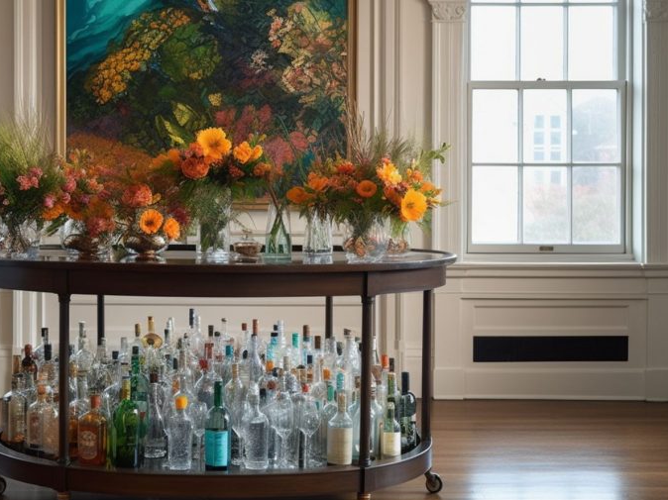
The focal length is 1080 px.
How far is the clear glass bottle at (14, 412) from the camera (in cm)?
404.3
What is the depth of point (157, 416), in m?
3.73
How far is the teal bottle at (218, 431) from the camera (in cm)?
359.2
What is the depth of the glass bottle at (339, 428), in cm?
367.6
